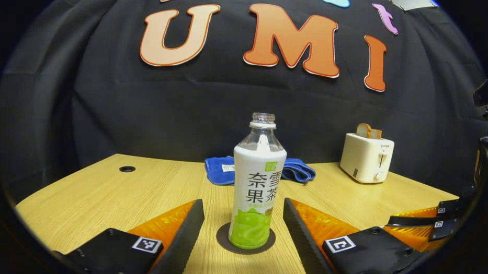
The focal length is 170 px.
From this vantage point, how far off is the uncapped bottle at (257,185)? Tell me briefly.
The camera sees the uncapped bottle at (257,185) at a depth of 17.4cm.
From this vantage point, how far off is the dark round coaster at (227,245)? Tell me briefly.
The camera sees the dark round coaster at (227,245) at a depth of 20.4cm.
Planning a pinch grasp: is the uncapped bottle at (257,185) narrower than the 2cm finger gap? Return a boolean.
False
